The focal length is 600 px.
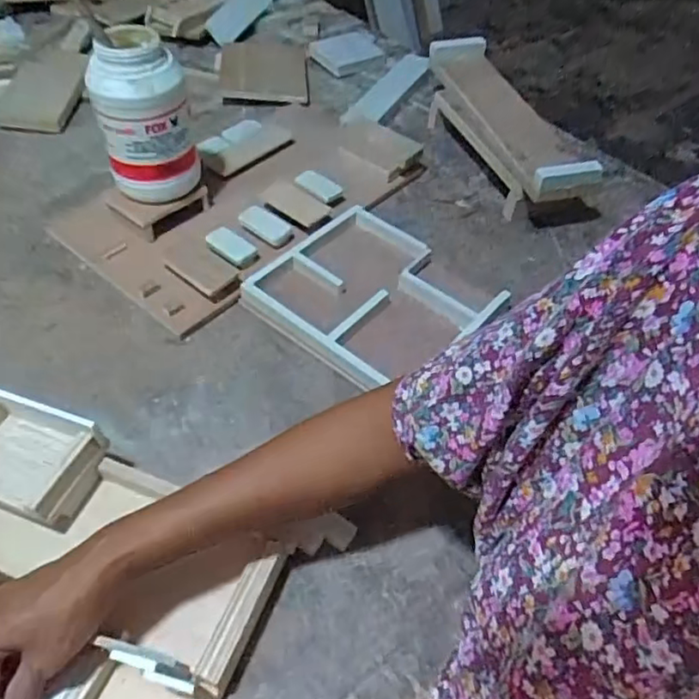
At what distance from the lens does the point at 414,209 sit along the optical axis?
798 millimetres

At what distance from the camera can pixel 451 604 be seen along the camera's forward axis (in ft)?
1.527

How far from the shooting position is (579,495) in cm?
28.3

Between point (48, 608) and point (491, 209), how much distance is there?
675 mm

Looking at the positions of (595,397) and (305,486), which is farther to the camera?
(305,486)

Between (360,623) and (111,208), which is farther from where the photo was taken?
(111,208)

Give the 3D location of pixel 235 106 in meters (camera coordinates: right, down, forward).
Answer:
(-0.178, -0.382, 0.953)

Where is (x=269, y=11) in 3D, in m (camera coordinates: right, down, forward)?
(-0.155, -0.655, 1.182)

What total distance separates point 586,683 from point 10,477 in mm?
426

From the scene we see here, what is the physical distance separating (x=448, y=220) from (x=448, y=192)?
6.1 cm

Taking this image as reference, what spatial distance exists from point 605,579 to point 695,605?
0.038 metres

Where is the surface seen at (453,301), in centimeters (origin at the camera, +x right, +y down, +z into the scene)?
(11.5, -5.2, 66.1)

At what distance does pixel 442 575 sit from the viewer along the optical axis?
0.478 metres

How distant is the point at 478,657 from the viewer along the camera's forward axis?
311mm

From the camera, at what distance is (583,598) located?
9.93 inches

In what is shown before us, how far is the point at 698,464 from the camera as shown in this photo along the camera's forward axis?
0.739 feet

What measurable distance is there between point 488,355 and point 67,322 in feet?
1.581

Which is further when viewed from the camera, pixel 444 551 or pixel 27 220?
pixel 27 220

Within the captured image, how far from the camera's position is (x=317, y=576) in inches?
18.74

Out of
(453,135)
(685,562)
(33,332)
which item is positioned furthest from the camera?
(453,135)

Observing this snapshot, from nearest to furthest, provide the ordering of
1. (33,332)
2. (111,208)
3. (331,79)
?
(33,332)
(111,208)
(331,79)

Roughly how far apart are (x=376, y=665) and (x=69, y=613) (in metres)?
0.218

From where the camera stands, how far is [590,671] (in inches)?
9.92
